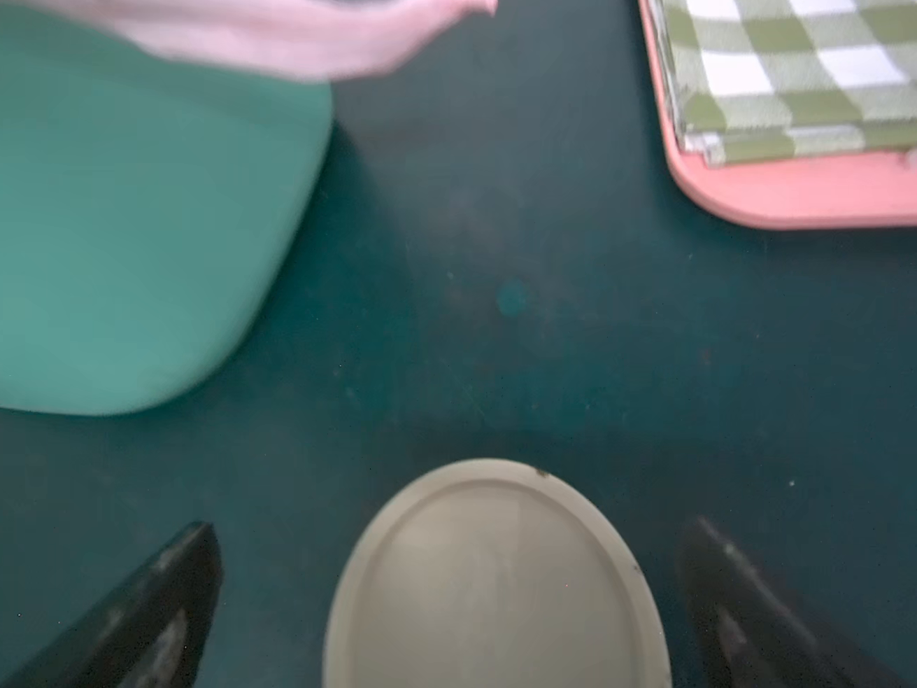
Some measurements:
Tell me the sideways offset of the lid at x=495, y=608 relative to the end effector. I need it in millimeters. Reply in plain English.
12 millimeters to the right, more or less.

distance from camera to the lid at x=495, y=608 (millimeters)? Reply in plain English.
It's 115 millimeters away.

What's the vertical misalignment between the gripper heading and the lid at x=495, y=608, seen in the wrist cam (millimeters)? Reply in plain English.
Nudge it 30 millimeters down.

